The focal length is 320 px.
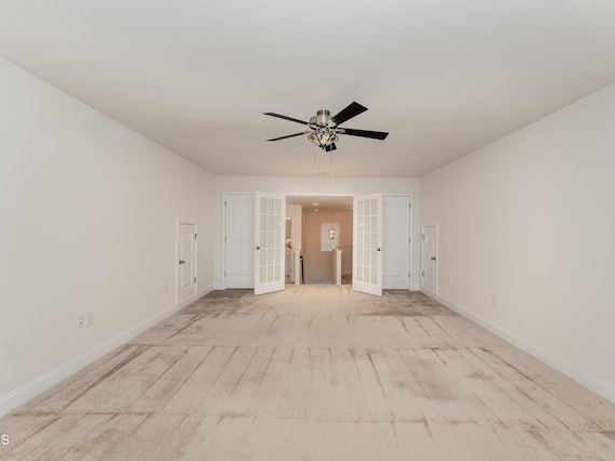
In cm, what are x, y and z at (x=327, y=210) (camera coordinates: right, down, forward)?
(88, -86, 1351)

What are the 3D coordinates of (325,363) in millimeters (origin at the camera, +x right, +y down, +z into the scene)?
(178, 1276, 3044)

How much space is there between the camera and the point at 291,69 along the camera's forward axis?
7.46 ft

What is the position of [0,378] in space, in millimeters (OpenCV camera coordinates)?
(-2060, 994, 2216)

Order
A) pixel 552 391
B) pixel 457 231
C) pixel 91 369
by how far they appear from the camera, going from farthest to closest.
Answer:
pixel 457 231 → pixel 91 369 → pixel 552 391

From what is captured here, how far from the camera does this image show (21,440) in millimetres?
1962

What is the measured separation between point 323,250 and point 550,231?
12.0m

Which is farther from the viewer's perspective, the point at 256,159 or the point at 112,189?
the point at 256,159

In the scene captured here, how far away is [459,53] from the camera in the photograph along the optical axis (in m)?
2.01

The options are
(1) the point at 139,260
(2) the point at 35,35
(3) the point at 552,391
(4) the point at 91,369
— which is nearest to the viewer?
(2) the point at 35,35

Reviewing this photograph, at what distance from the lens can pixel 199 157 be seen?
202 inches

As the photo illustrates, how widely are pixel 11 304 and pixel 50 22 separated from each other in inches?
73.3

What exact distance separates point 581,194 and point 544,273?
2.78 ft

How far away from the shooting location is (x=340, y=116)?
250cm

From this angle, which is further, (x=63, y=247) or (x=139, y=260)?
(x=139, y=260)

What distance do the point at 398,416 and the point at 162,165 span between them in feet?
13.7

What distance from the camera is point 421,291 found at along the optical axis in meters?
6.52

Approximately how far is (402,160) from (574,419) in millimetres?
3868

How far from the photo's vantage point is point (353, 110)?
234 cm

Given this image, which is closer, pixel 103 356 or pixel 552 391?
pixel 552 391

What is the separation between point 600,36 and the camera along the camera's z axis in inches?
69.8

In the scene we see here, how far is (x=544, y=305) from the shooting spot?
9.97ft

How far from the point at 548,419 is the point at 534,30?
247 cm
